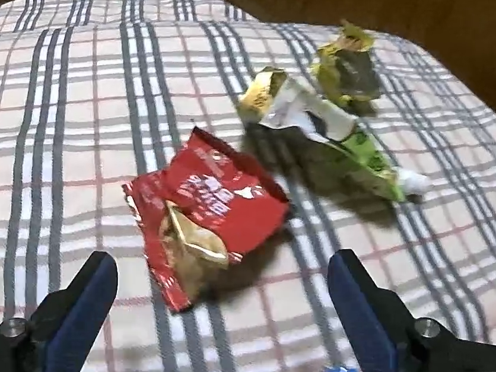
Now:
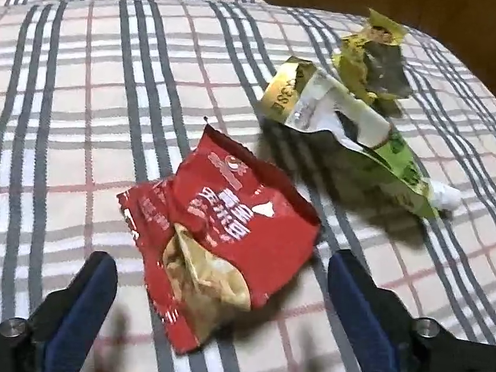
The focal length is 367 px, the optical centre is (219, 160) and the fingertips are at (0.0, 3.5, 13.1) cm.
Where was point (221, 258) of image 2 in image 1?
[204, 228]
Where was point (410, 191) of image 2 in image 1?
[375, 177]
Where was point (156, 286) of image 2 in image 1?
[154, 256]
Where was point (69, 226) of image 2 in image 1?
[82, 212]
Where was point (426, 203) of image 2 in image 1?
[392, 187]
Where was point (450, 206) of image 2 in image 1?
[418, 191]
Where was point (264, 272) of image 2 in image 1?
[241, 239]
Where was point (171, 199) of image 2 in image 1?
[165, 184]
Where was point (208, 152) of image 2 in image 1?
[195, 147]
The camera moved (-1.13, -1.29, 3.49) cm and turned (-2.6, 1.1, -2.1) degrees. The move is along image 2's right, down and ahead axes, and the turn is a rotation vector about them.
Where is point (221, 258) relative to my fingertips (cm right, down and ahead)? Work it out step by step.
Same point in image 1: (204, 228)
Lens distortion: small
Without the rotation = (204, 228) rotated by (2.6, -1.1, 2.1) degrees = (195, 210)
Parallax in y = 210 - 258 = -48 px
Pixels from centre = 210 - 160 = 50 px
Depth = (focal length * move down - pixels from centre * move ahead) / parallax = (367 * (-1.29) - 50 * 3.49) / (-48) = (-473.43 - 174.5) / (-48) = -647.93 / (-48) = 13.5 cm
Right of the camera = (x - centre x) * depth / focal length = (221 - 219) * 13.5 / 367 = 0.1 cm
Down from the camera = (y - centre y) * depth / focal length = (258 - 160) * 13.5 / 367 = 3.6 cm
From the fingertips = (right, down, depth) - fingertips = (0.1, 3.6, 13.5) - (0.0, 3.5, 13.1) = (0.1, 0.1, 0.4) cm
If I closed now, would that point be between the fingertips? yes
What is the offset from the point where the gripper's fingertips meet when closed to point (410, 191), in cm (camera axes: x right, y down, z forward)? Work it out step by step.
Same point in image 1: (375, 177)
Lens distortion: too large to triangulate
Depth ≈ 17.4 cm
Right of the camera ≈ 10.1 cm
Down from the camera ≈ 1.6 cm
From the fingertips = (right, down, depth) - fingertips = (10.1, 1.6, 17.4) - (0.0, 3.5, 13.1) = (10.1, -1.9, 4.3) cm
If I closed now, would that point be between the fingertips? no
